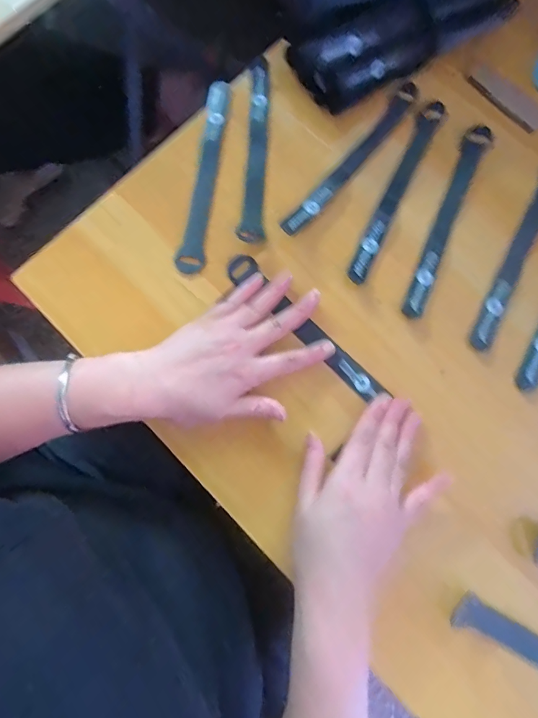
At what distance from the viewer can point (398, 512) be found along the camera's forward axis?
314mm

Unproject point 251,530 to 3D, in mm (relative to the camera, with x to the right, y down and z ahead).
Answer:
(-12, 131, 334)

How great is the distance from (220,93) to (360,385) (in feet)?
1.05

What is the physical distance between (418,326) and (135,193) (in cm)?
30.0

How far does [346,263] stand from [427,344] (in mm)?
102

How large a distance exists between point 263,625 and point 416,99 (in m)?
0.47

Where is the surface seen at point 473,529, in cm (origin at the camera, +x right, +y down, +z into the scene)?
(16.4, 13.4, 32.8)

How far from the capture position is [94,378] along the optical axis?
302 millimetres

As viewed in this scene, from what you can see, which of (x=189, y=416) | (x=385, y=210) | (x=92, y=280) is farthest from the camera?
(x=92, y=280)

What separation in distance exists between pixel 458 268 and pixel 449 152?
0.12 m

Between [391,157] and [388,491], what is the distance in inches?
11.87

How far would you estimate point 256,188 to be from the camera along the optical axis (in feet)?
1.19

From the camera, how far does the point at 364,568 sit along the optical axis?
31.9 cm

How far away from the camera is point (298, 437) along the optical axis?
0.35m

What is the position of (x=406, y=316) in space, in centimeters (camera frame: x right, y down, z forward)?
(12.3, -3.9, 34.6)

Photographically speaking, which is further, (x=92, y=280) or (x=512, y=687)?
(x=92, y=280)

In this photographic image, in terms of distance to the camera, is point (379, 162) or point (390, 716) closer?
point (379, 162)

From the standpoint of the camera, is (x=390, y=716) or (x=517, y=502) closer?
(x=517, y=502)

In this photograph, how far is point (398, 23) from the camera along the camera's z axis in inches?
12.70

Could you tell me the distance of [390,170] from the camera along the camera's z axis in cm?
36.1

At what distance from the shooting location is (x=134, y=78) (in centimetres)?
69.3

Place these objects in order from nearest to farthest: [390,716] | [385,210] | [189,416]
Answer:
[189,416], [385,210], [390,716]

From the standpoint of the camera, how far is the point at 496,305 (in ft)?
1.13
